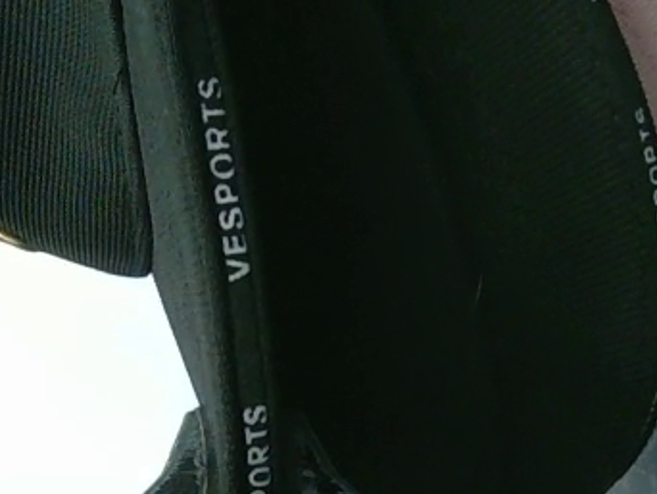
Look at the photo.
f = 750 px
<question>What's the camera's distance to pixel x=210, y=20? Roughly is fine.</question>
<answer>approx. 99 mm</answer>
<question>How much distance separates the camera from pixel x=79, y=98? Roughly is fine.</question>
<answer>approx. 151 mm</answer>
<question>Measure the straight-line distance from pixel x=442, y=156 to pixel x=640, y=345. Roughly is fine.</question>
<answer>approx. 56 mm</answer>
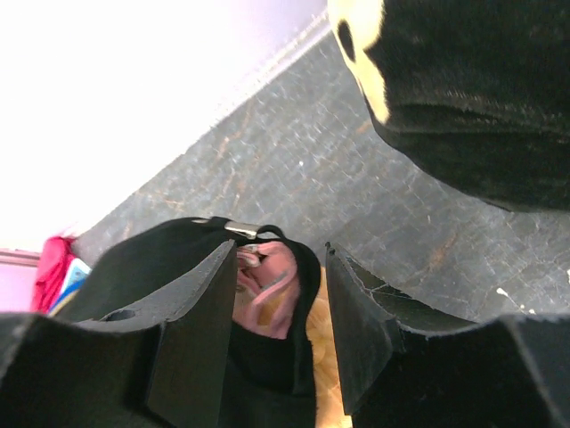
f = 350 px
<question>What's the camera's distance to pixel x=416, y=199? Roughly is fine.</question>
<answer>approx. 339 mm</answer>
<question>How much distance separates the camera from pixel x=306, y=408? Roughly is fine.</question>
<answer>approx. 173 mm</answer>
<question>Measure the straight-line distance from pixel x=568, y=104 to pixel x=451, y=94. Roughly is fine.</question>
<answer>approx. 46 mm</answer>
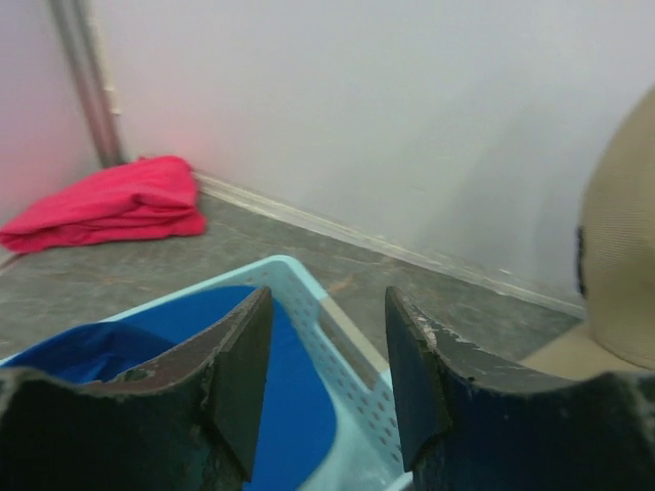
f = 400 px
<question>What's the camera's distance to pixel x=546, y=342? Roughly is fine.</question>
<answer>approx. 433 mm</answer>
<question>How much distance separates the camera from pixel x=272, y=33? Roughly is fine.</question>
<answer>approx. 409 mm</answer>
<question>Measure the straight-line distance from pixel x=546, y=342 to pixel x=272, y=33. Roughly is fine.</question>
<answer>approx. 439 mm</answer>
